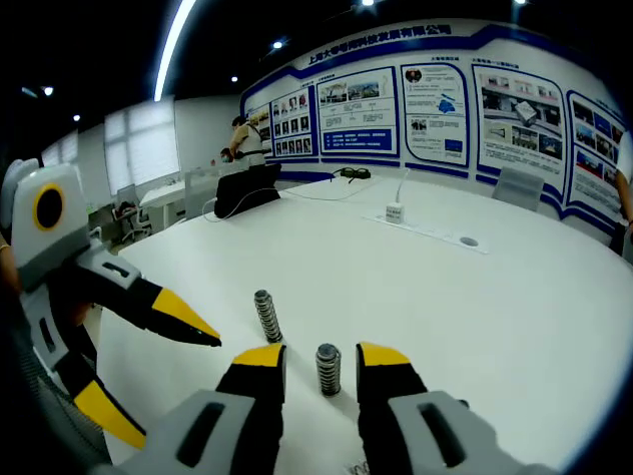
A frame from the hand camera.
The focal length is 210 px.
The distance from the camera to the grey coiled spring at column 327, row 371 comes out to 4in.
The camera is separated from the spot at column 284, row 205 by 25in.
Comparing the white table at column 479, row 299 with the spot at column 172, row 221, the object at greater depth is the spot at column 172, row 221.
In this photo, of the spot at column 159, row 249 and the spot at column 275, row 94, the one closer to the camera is the spot at column 159, row 249.
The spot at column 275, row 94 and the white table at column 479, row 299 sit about 153in from each other.
